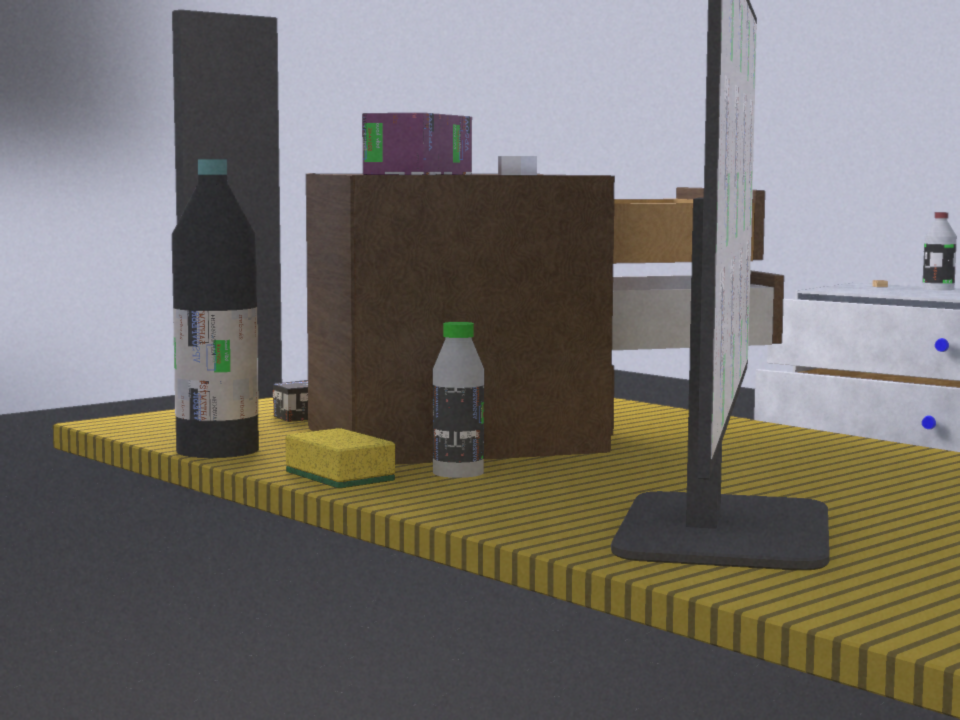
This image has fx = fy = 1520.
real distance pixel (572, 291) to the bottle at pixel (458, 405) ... 0.20 m
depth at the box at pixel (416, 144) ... 1.58 m
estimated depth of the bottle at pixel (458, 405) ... 1.49 m
